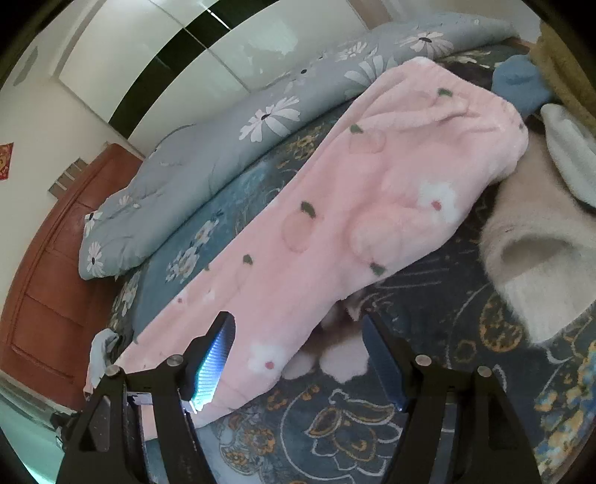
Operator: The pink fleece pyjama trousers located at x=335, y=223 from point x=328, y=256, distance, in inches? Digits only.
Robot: 1.1
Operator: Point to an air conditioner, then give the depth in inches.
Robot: no air conditioner in view
